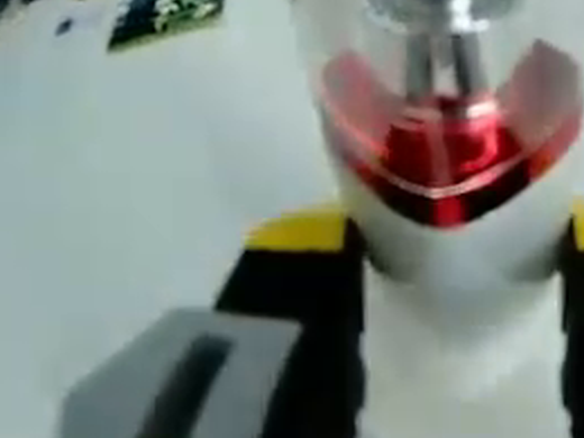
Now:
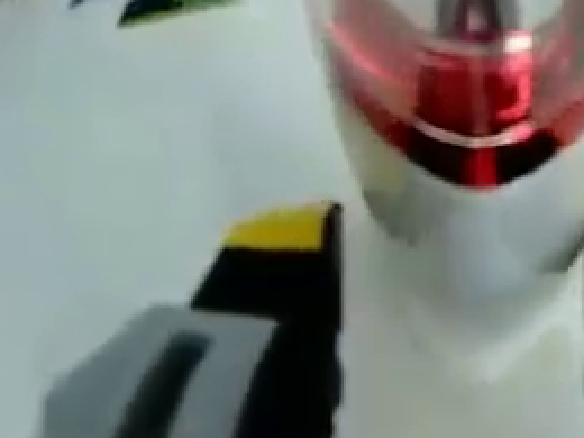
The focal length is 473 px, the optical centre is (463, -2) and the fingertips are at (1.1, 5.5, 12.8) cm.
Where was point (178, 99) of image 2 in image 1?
[171, 122]
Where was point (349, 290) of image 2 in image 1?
[368, 293]
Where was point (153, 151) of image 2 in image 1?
[152, 172]
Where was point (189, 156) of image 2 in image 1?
[188, 174]
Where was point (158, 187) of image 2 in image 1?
[160, 206]
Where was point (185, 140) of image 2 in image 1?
[182, 160]
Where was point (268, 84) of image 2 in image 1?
[256, 103]
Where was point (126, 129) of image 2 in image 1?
[124, 153]
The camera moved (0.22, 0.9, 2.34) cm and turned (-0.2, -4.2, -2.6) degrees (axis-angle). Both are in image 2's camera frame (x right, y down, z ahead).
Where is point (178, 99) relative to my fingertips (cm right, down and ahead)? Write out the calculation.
Match in image 1: (171, 122)
Lens distortion: too large to triangulate
Estimated depth ≈ 27.8 cm
Right of the camera ≈ -19.7 cm
Down from the camera ≈ 7.0 cm
From the fingertips = (right, down, depth) - fingertips = (-19.7, 7.0, 27.8) - (1.1, 5.5, 12.8) = (-20.8, 1.5, 15.0) cm
Between the fingers? no
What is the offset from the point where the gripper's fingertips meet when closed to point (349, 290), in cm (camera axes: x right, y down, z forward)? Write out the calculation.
Match in image 1: (368, 293)
Lens distortion: too large to triangulate
Estimated depth ≈ 15.9 cm
Right of the camera ≈ -4.6 cm
Down from the camera ≈ 11.7 cm
From the fingertips = (right, down, depth) - fingertips = (-4.6, 11.7, 15.9) - (1.1, 5.5, 12.8) = (-5.7, 6.2, 3.1) cm
Between the fingers? no
